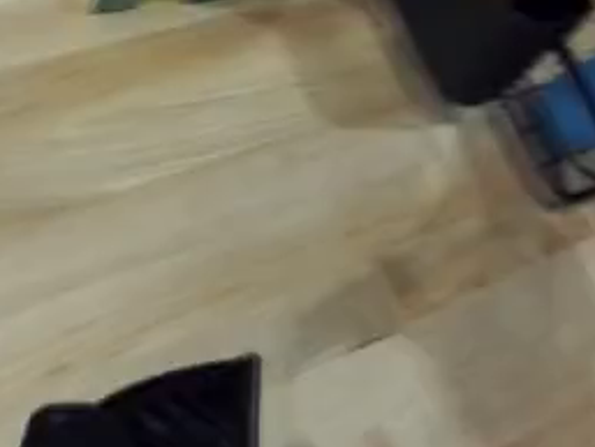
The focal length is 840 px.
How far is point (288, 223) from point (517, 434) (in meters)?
0.189

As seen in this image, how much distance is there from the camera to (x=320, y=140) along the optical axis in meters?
0.544

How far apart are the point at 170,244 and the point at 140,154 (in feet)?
0.191

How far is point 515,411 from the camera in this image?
1.686 ft

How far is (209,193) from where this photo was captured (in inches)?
19.71

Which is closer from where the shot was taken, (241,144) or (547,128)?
(241,144)

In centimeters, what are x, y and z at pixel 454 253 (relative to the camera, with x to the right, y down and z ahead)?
(10.1, 2.0, 54.5)

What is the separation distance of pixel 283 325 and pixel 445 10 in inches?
8.21

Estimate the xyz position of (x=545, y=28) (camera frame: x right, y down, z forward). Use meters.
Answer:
(0.133, -0.103, 0.471)

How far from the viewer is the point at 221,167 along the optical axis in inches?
20.09

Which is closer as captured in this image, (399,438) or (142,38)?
(399,438)

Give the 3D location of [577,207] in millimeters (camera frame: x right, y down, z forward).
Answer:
(194, -10, 598)

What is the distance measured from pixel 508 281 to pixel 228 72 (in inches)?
8.80

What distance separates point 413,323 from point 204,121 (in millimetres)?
176

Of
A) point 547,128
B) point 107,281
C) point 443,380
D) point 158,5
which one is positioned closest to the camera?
point 107,281

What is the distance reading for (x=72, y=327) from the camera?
439mm

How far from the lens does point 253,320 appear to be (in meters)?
0.477

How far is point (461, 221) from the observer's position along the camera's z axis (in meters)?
0.558

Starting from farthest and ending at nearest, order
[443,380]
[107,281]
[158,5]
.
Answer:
[158,5] > [443,380] > [107,281]

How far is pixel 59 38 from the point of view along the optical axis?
20.02 inches

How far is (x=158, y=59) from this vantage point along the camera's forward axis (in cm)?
52.7

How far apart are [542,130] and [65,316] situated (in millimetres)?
349

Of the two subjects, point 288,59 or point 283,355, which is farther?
point 288,59
